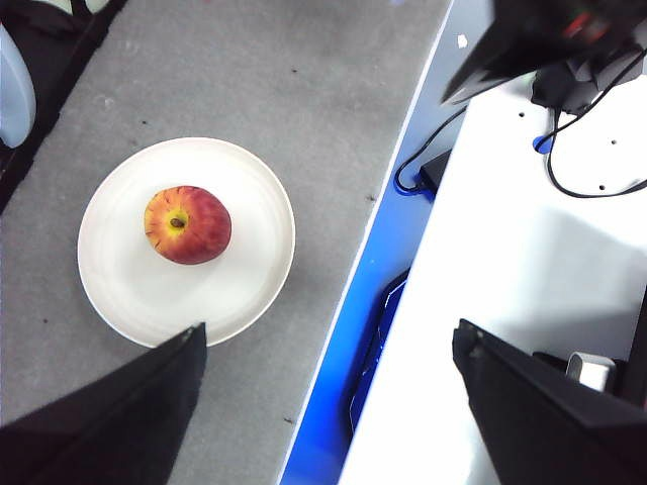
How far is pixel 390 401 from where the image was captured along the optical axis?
0.397 m

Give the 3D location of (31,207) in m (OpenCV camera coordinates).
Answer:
(-0.298, -0.036, 0.460)

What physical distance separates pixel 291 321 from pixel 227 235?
99 millimetres

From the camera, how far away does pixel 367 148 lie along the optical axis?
1.521 ft

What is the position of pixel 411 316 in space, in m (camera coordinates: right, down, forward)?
(0.073, 0.066, 0.414)

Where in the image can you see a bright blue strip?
(376, 291)

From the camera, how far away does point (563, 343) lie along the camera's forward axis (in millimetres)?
408

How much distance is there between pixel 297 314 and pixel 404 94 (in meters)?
0.250

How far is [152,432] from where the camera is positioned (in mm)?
98

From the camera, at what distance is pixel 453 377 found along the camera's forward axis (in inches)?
15.80

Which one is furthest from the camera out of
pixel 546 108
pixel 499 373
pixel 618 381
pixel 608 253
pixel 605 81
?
pixel 546 108

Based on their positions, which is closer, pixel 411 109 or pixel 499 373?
pixel 499 373

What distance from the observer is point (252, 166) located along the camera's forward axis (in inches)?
17.49

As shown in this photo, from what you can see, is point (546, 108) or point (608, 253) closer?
point (608, 253)

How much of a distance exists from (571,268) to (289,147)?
29.3 centimetres

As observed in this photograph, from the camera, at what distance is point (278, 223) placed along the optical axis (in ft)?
1.438

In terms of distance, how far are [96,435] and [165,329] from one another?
1.173ft

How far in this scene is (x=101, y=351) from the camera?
0.424m
